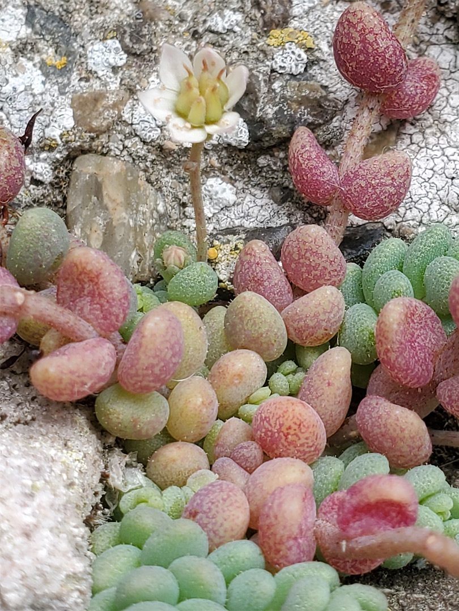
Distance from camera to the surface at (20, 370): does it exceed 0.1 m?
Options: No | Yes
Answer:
No
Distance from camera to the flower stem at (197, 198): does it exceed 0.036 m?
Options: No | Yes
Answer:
Yes
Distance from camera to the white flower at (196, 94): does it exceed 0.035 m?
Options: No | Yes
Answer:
Yes
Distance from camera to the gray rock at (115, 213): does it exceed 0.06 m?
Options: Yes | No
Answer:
Yes
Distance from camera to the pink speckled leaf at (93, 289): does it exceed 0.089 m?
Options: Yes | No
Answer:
No
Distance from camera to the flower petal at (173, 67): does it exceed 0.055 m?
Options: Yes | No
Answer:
Yes
